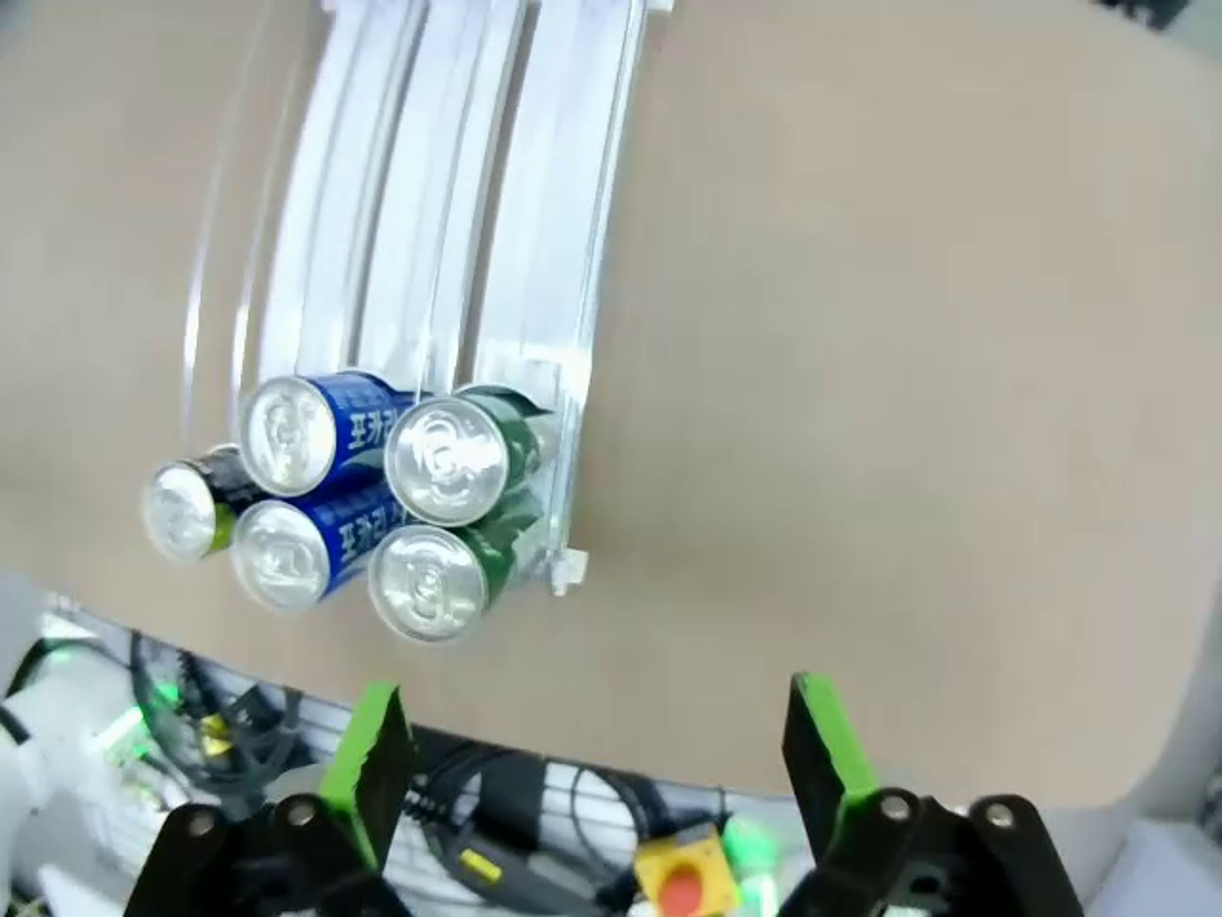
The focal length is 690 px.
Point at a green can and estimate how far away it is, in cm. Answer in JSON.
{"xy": [464, 447], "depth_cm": 26.5}
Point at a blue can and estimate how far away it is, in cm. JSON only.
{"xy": [302, 545], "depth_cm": 27.7}
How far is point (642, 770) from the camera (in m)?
0.430
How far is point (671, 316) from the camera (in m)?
0.388
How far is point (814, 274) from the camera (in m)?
0.377
